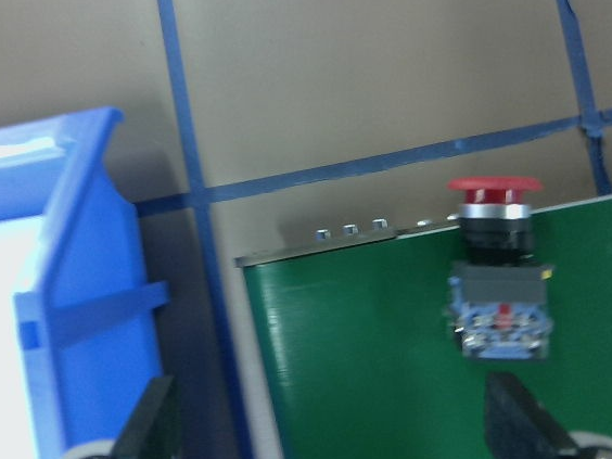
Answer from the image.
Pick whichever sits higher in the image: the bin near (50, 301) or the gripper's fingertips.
the bin near (50, 301)
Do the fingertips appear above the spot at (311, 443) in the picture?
yes
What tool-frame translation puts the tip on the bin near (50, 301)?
10.2 cm left, 1.8 cm up, 3.1 cm forward
